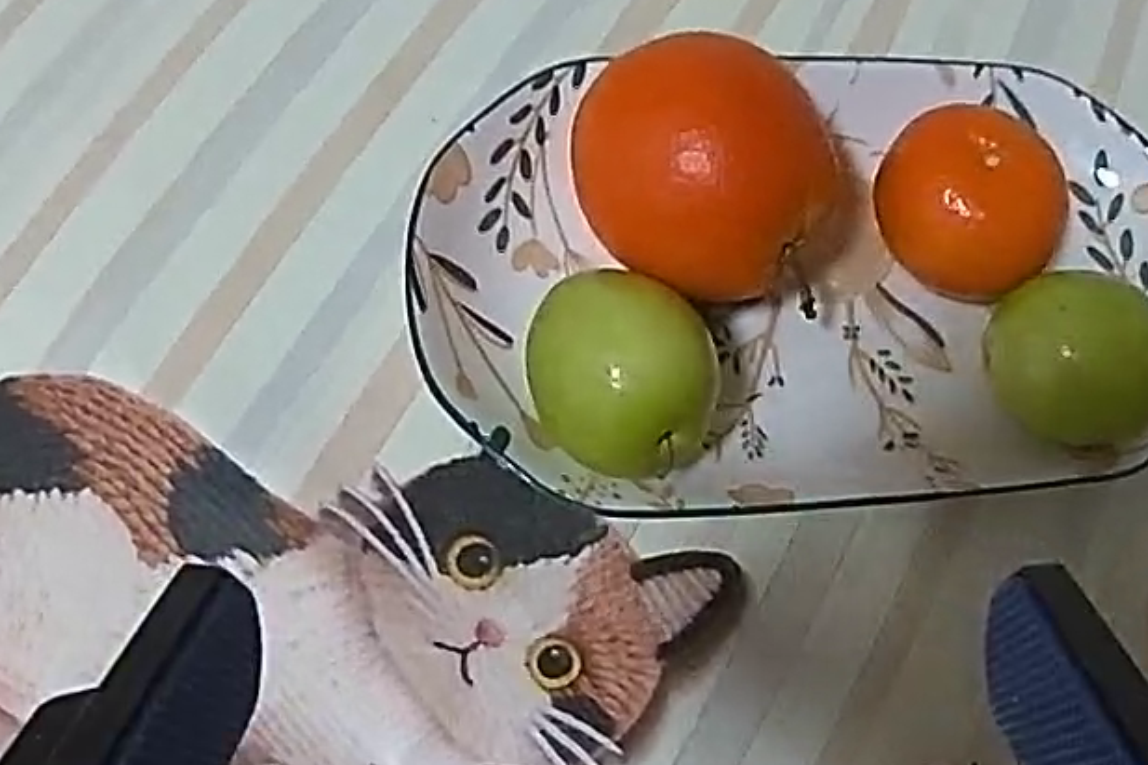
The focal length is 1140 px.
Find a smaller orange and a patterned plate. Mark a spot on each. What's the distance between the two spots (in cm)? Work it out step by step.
Smaller orange: pixel (964, 185), depth ≈ 34.1 cm
Patterned plate: pixel (851, 395), depth ≈ 35.8 cm
Gap across the image ≈ 7.4 cm
Depth gap = 35.8 − 34.1 = 1.7 cm
Distance = √(gap across the image² + depth gap²) = √(7.4² + 1.7²) = 7.6 cm
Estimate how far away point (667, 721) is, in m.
0.316
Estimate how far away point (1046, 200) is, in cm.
34.2
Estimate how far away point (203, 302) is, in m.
0.362
